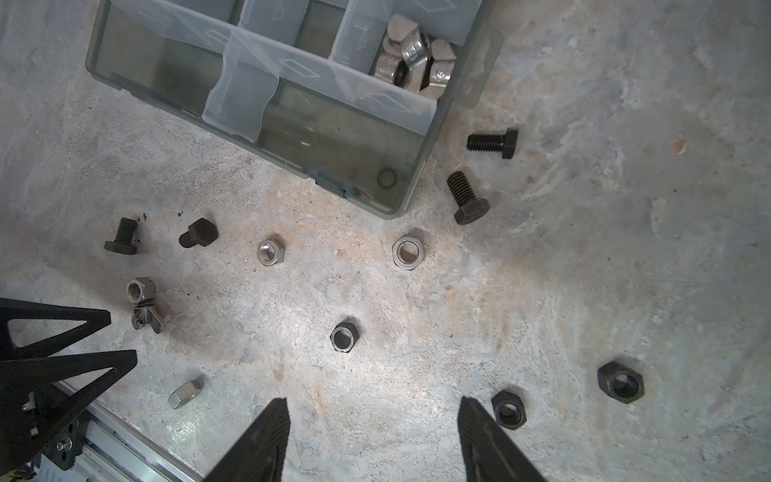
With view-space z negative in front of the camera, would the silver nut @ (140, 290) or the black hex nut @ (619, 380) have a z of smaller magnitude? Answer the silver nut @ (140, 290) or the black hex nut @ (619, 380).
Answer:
The black hex nut
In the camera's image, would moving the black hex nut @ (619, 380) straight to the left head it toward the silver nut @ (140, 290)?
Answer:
Yes
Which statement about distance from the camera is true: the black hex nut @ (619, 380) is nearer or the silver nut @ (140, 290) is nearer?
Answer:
The black hex nut is nearer
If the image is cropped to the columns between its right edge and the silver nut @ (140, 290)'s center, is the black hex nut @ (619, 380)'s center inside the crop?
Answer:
Yes
